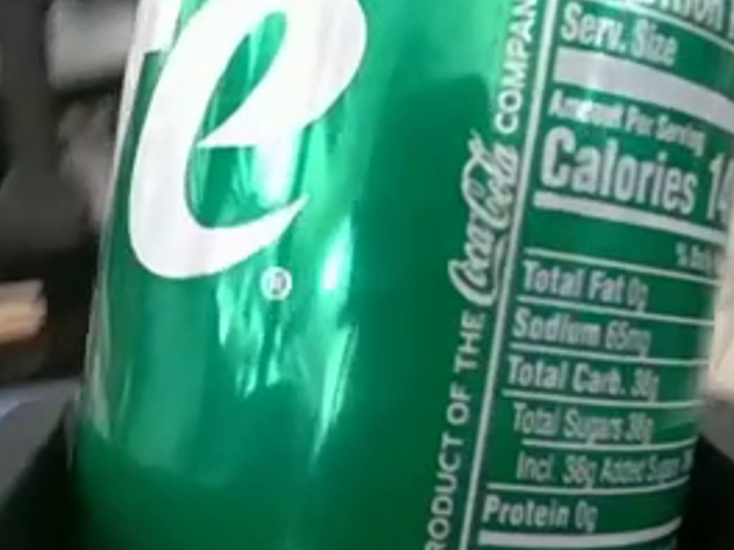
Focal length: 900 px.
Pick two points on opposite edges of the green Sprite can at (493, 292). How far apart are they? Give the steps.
Actual size ≈ 5.5 cm
Edges: (109, 236), (709, 324)
Size in the image = √((709 - 109)² + (324 - 236)²) = 606 px
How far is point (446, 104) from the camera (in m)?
0.071
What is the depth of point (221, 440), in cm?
7.4
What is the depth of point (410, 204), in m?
0.071
